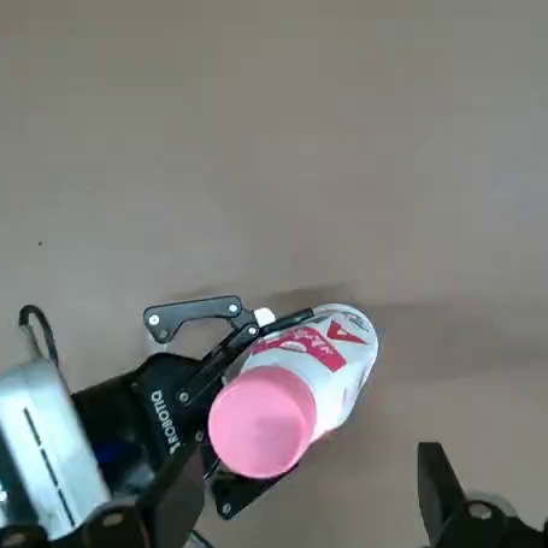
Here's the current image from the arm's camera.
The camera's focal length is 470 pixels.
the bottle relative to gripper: 0.007 m to the left; 0.016 m up; 0.017 m forward
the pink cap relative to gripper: 0.018 m to the left; 0.009 m up; 0.011 m forward
